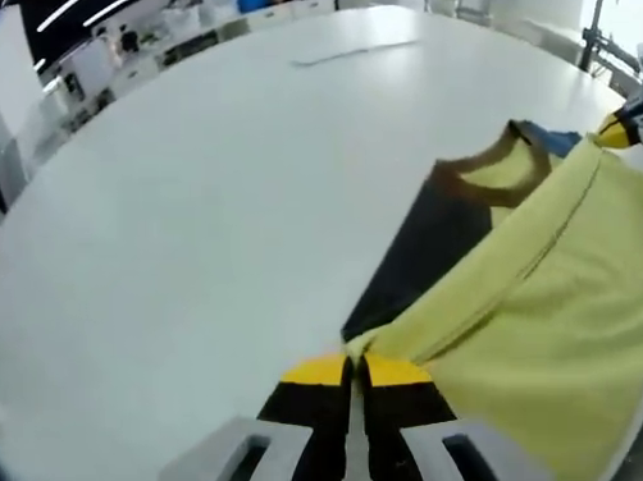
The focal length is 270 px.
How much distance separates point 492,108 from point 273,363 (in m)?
0.328

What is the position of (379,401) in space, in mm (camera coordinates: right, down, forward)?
(18, 52, 76)

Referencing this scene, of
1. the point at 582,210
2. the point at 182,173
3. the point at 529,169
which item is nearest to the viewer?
the point at 582,210

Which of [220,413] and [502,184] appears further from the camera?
[502,184]

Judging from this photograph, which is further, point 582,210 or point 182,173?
point 182,173

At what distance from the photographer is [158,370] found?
0.134 meters

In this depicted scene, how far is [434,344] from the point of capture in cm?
11.0

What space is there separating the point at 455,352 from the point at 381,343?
38 mm

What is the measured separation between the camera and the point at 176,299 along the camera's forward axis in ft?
0.528

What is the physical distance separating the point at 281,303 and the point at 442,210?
116mm

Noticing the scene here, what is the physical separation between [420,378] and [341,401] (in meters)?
0.031

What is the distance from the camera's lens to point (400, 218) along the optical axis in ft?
0.556

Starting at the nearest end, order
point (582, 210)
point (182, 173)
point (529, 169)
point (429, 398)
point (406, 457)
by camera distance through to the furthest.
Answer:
point (406, 457)
point (429, 398)
point (582, 210)
point (529, 169)
point (182, 173)

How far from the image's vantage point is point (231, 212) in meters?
0.198

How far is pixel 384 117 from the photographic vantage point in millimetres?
244

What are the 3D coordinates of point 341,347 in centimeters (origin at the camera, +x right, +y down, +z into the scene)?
(0.9, 5.4, 12.9)

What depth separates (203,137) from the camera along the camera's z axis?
0.921 ft

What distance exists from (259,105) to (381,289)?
0.902ft

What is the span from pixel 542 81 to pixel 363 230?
468 millimetres

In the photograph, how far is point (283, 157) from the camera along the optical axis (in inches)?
8.87

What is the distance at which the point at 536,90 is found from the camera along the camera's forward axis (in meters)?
0.271

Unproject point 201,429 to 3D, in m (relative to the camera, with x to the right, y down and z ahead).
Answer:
(-0.069, 0.102, 0.111)

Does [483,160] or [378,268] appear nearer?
[378,268]
